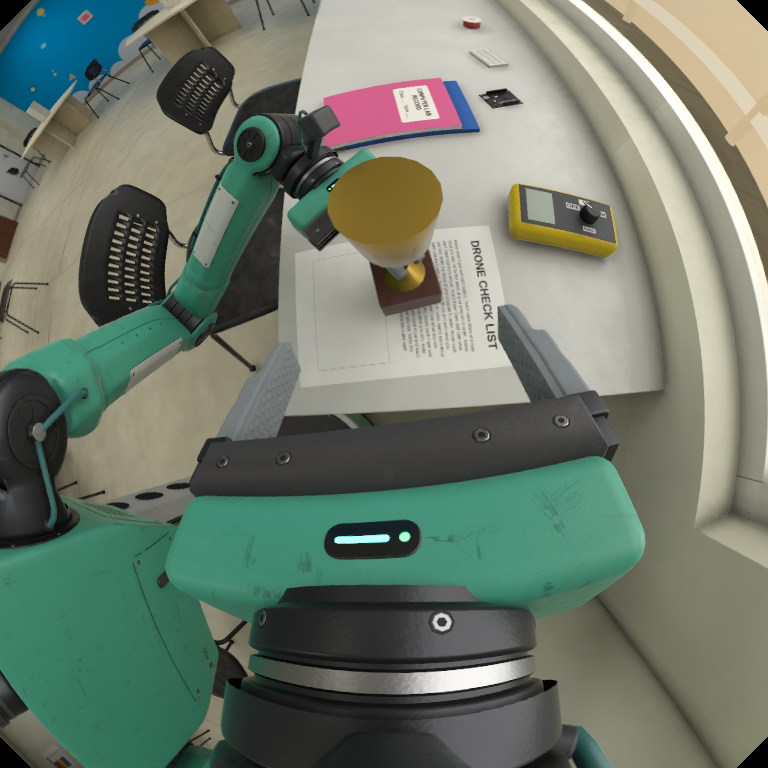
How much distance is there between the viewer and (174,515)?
49.0 cm

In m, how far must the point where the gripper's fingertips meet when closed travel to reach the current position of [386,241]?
0.088

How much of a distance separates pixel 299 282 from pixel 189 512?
0.428 metres

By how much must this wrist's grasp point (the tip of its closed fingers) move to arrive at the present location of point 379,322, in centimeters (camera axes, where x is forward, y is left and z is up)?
(26.0, 1.1, 6.0)

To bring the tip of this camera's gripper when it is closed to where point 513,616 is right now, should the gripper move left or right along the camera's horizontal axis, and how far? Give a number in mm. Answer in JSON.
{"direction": "right", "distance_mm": 17}

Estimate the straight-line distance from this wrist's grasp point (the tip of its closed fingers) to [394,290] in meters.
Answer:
0.213

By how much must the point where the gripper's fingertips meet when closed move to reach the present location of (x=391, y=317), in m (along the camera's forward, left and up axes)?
(0.258, -0.005, 0.066)

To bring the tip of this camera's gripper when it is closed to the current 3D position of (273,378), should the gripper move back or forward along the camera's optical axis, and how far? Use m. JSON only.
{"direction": "back", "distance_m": 0.022}

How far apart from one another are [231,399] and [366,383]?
1.078 metres

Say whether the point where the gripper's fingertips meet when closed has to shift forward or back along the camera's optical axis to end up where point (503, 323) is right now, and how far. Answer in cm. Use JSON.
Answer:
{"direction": "back", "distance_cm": 2.2}

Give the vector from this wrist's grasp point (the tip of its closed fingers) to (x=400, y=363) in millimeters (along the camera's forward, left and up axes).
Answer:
(254, -17, 3)

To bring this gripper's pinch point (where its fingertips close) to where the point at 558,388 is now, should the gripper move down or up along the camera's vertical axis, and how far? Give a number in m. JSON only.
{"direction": "down", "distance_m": 0.026}

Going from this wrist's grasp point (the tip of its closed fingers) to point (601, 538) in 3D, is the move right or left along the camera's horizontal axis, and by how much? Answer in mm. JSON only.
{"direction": "right", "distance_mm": 35}

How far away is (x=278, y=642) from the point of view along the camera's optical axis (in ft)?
0.120

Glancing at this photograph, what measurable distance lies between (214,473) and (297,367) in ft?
0.321

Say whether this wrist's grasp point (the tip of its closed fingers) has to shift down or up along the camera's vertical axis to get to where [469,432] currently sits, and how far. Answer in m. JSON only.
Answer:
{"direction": "down", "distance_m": 0.036}

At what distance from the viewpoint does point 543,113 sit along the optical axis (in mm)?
391

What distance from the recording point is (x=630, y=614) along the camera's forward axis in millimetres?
347

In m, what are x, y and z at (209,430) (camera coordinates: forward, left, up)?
(1.295, 0.810, -0.216)

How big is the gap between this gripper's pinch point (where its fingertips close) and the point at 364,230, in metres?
0.101
